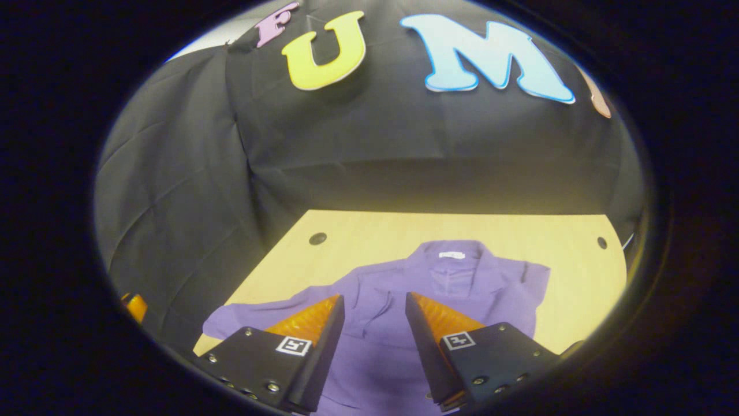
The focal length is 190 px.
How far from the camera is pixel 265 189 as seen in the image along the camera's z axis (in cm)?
80.2

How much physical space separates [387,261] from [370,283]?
0.083 meters

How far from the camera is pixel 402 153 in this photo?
449 millimetres

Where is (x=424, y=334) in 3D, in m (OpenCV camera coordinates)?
(0.032, 0.083, 0.086)

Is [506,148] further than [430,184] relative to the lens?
No

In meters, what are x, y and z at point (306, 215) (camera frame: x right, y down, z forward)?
(-0.234, 0.014, 0.663)

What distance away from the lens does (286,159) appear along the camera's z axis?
2.053 feet

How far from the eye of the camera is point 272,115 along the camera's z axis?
20.47 inches

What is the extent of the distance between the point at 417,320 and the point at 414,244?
33.4 centimetres

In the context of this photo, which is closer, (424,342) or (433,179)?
(424,342)

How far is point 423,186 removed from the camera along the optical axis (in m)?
0.484

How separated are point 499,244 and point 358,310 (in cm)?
35.3

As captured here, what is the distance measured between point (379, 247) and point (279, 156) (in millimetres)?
536

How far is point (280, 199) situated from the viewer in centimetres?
79.4

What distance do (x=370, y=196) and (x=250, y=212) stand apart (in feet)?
2.635

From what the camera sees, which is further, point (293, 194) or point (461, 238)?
point (293, 194)

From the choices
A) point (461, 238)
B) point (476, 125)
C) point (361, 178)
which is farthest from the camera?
point (361, 178)

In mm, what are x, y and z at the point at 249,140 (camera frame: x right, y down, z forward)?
(-535, -361, 641)

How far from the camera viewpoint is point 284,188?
2.406ft

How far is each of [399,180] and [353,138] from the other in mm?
185

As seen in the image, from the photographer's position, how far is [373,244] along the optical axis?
45.8cm

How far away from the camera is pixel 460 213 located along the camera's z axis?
1.612 feet

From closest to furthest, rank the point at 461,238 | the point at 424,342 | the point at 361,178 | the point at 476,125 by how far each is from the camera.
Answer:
the point at 424,342 < the point at 476,125 < the point at 461,238 < the point at 361,178
